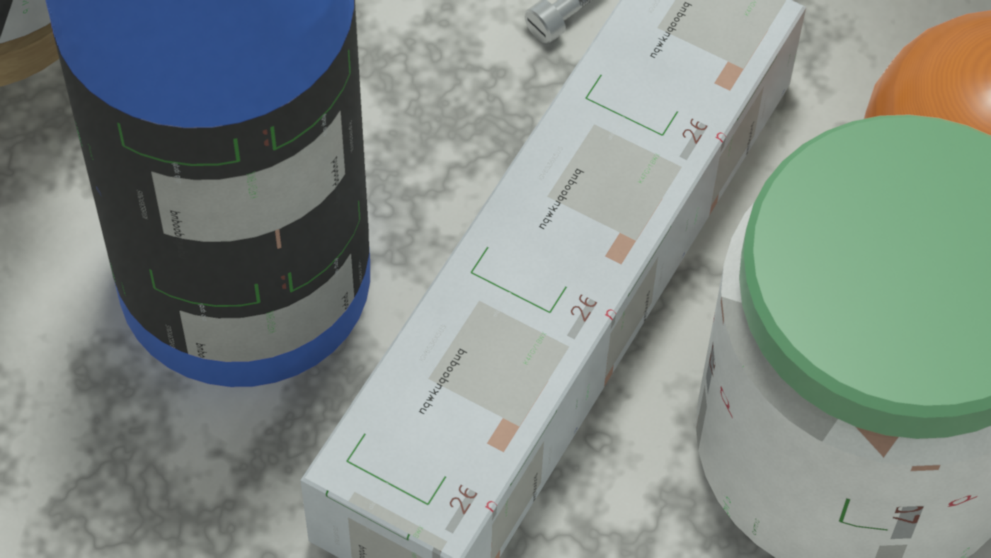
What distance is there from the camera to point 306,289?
63.4 cm

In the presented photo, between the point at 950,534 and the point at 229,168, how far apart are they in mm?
195

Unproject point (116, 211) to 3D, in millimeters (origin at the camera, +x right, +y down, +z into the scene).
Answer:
(-90, -16, 606)

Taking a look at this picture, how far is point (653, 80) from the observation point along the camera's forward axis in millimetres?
669

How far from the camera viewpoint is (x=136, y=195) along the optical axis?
1.935ft

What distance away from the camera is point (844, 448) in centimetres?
57.5

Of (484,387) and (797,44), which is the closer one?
(484,387)

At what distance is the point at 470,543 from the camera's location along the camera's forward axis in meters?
0.606

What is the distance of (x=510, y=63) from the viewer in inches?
28.25

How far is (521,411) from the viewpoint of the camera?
2.041ft

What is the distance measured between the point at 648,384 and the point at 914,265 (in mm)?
113

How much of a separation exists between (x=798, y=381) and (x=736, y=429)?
0.042 metres

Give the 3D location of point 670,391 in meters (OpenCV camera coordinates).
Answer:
(0.046, 0.029, 0.669)

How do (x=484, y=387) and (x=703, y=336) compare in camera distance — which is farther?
(x=703, y=336)

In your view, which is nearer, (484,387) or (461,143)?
(484,387)

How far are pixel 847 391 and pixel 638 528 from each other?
10.6 cm

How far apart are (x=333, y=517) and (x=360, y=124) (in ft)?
0.314

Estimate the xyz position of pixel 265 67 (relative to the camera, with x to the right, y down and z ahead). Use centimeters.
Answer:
(-4.9, -4.5, 54.2)

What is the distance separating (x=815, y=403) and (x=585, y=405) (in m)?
0.097

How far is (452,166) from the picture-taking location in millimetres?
701

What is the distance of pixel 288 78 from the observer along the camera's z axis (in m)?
0.551
